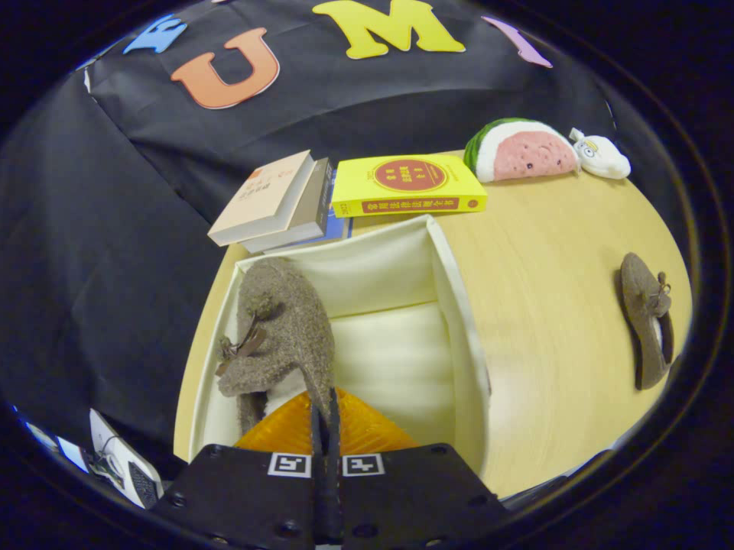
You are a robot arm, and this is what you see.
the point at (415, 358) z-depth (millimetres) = 255
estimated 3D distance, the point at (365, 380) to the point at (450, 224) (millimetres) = 308
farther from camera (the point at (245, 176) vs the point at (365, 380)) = point at (245, 176)
